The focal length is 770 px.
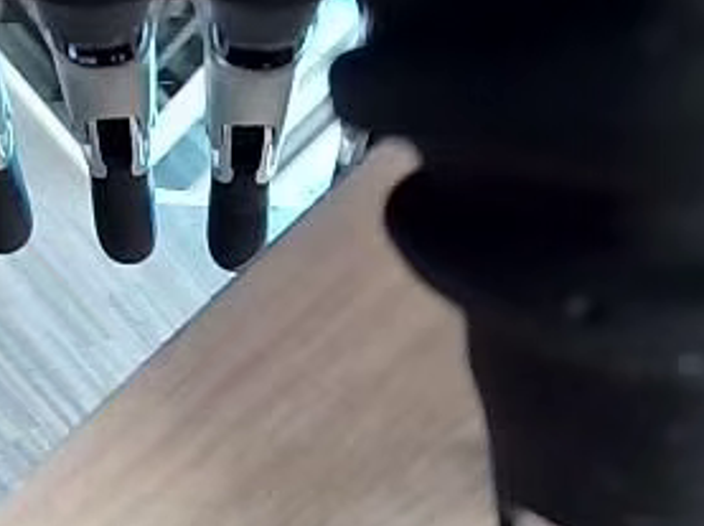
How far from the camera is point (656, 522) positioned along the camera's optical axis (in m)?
0.057

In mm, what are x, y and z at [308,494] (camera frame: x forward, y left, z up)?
(108, 6, -33)

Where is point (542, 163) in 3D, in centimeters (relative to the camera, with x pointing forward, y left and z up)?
(5.4, -1.2, 0.6)

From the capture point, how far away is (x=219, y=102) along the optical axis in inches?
5.81

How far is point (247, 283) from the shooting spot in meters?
0.108

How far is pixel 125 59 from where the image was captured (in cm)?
15.9

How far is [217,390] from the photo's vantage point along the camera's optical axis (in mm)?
109

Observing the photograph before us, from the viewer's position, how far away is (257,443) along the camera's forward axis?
10.9cm

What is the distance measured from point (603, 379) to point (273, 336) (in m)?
0.060

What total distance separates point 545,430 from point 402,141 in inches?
0.93

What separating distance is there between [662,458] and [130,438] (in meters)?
0.080

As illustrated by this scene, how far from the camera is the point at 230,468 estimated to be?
11.0 cm

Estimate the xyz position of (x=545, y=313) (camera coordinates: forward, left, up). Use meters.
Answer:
(0.055, -0.013, -0.004)

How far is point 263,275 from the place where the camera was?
0.353ft

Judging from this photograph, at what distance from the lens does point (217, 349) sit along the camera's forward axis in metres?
0.109

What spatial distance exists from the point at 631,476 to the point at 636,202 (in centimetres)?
1.9
